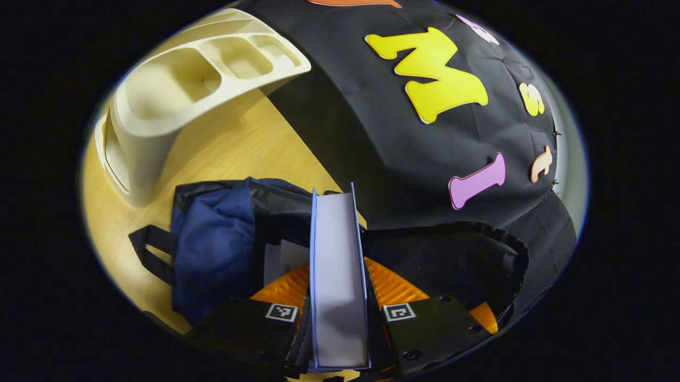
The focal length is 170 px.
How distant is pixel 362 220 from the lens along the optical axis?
641 millimetres

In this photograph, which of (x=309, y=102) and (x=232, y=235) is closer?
(x=232, y=235)

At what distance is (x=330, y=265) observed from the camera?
11.5 cm

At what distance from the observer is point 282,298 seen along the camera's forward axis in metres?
0.080

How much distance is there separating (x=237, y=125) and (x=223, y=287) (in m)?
0.304

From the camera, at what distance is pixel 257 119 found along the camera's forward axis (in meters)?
0.313

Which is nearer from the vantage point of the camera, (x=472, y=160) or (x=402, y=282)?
(x=402, y=282)

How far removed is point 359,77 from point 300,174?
1.055ft

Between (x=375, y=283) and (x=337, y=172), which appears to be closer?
(x=375, y=283)

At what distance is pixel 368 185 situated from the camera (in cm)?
53.7

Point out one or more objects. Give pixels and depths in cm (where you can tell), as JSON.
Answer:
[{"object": "dark blue schoolbag", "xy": [212, 249], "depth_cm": 13.1}, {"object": "cream bookshelf", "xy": [175, 90]}, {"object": "wooden table", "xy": [239, 149], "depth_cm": 25.0}, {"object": "pale blue book", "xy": [336, 228], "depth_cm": 14.0}]

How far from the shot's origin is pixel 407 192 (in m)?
0.526

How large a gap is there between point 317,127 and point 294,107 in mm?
92

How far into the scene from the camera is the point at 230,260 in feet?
0.475

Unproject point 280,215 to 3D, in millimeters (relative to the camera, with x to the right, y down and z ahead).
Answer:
(-72, 30, 197)

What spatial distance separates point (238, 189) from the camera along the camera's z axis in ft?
0.550

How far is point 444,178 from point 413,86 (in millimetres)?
330

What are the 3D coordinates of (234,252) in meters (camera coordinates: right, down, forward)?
(-0.118, 0.077, 0.153)
